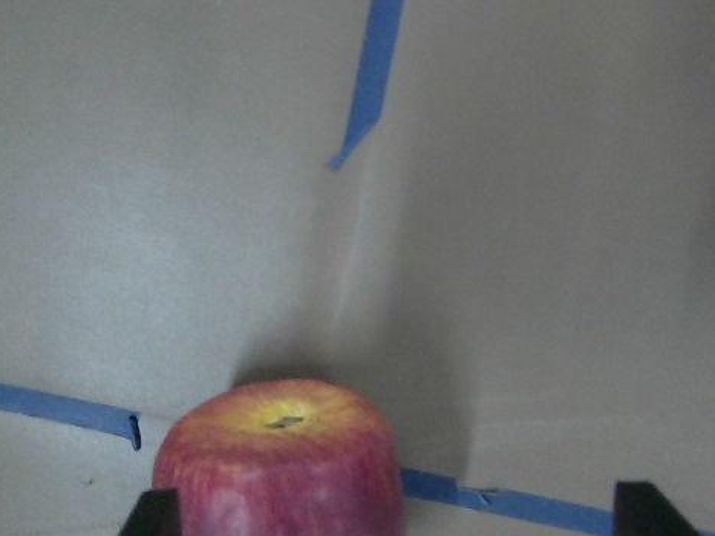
How far is the apple from me, looking through this camera?
(1) 7.5 inches (2) 15.8 inches (3) 10.9 inches (4) 23.0 inches
1
Please check if the fingers are aligned to the apple within 0.49 inches.
(1) No (2) Yes
1
